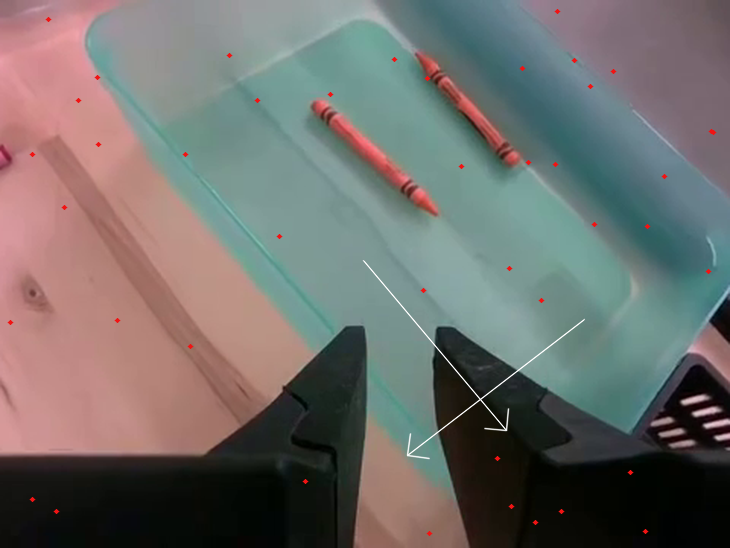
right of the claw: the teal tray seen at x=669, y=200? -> Yes.
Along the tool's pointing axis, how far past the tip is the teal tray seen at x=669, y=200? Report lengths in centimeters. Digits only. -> 14.7
